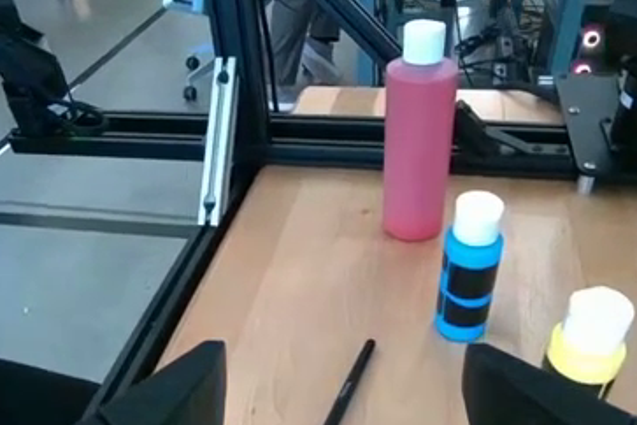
<question>If a sensor reports each object's distance from the lens in meters, which reading would be lower, the small yellow bottle located at column 586, row 352 or the pink bottle located at column 423, row 72? Format: JSON</question>
<answer>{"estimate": "the small yellow bottle"}</answer>
<question>If the right side of the image is trimmed away right up to the gripper, is the small blue bottle located at column 472, row 237 removed? Format: JSON</question>
<answer>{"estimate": "yes"}</answer>
<question>If the image is cropped to the columns between its right edge and the small yellow bottle located at column 586, row 352's center, is the small blue bottle located at column 472, row 237's center inside the crop? Format: JSON</question>
<answer>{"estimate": "no"}</answer>
<question>Taking error as where the robot ended minus where it should be, in image x increasing rightward: if it should be at the small yellow bottle located at column 586, row 352 but ended at the pink bottle located at column 423, row 72, is the error positive or negative? Format: JSON</question>
<answer>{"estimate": "negative"}</answer>
<question>A helper must lay a rope straight from the camera to one object. Which requires the shortest rope, the pink bottle located at column 423, row 72 or the small yellow bottle located at column 586, row 352? Format: JSON</question>
<answer>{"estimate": "the small yellow bottle"}</answer>
<question>Of right or left, which half of the picture lacks the pink bottle located at column 423, row 72? Format: JSON</question>
<answer>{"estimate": "left"}</answer>
